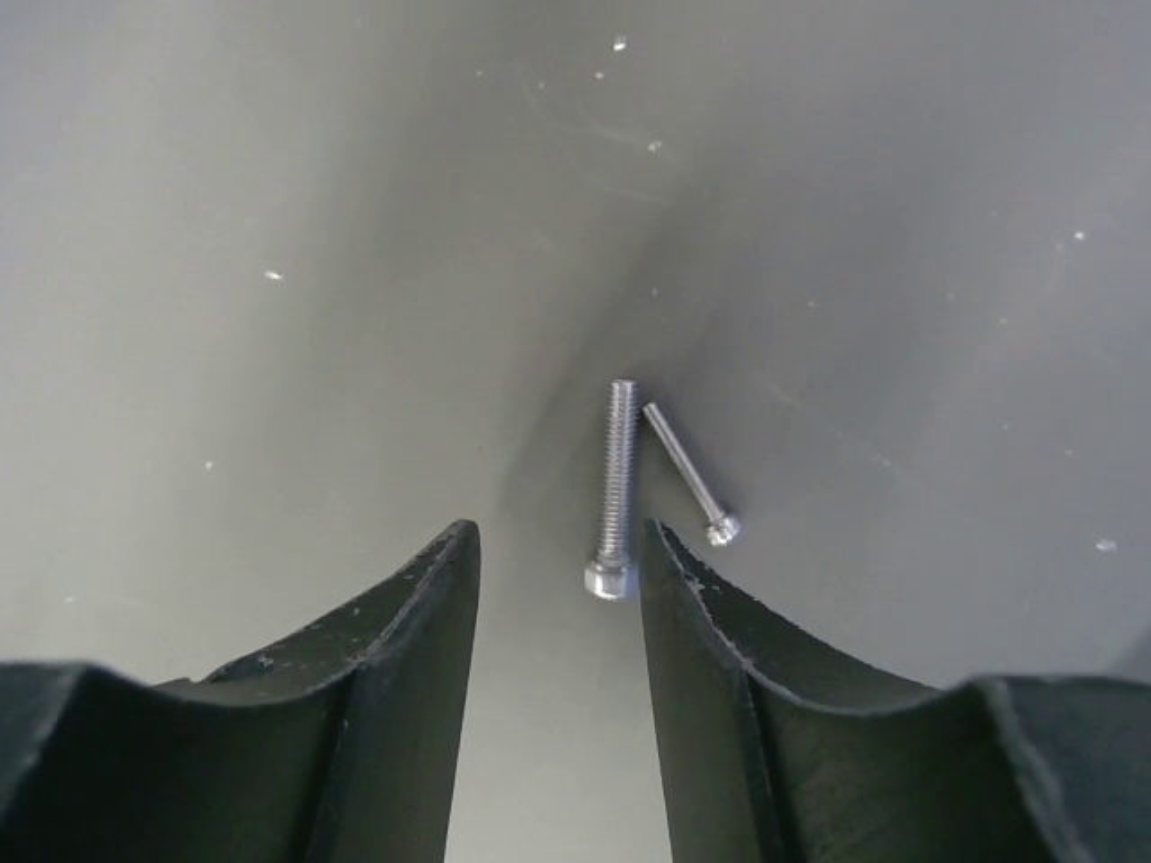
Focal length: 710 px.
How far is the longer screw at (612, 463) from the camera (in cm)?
17.0
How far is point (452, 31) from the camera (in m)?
0.148
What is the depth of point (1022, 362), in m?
0.146
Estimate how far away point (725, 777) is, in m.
0.068
